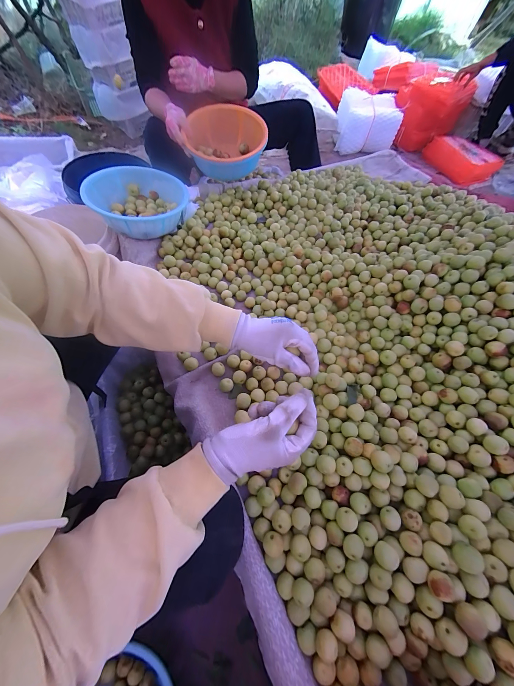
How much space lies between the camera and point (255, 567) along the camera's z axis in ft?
1.183

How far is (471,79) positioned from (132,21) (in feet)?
7.387

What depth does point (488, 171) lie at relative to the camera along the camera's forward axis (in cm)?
175.8

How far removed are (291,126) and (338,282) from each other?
107.5 centimetres

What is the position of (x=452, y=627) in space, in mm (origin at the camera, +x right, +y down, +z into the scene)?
(250, 362, 311)

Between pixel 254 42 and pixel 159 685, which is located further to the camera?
pixel 254 42

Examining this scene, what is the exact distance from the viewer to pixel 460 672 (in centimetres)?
30.3

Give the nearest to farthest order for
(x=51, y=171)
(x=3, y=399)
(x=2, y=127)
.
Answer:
1. (x=3, y=399)
2. (x=51, y=171)
3. (x=2, y=127)

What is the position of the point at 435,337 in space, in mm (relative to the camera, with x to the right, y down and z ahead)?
(405, -12, 553)

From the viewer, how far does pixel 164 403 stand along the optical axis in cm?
66.3

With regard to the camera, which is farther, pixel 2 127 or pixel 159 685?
pixel 2 127

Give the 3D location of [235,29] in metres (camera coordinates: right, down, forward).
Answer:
(-0.077, -1.127, 0.878)

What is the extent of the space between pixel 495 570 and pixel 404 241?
766 millimetres

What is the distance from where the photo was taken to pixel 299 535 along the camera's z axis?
0.381 metres

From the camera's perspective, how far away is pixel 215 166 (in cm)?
78.9

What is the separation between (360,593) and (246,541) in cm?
17.9

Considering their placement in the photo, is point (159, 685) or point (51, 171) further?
point (51, 171)

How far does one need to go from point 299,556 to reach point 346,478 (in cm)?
13.6

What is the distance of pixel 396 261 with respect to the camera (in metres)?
0.647

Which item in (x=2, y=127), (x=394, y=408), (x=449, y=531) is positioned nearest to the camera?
(x=449, y=531)

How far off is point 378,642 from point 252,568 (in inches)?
7.18

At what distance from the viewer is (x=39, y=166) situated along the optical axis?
3.496ft

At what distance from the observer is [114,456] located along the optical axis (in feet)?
1.759
